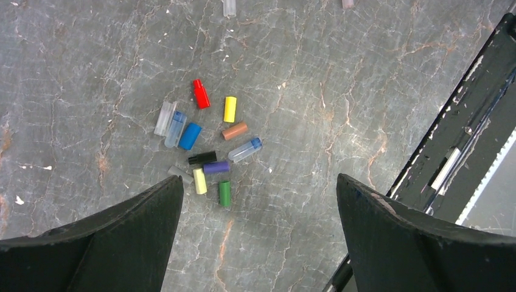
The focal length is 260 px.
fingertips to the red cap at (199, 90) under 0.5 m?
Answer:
yes
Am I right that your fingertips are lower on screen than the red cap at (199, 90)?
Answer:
yes
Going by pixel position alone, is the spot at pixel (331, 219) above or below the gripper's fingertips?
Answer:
below
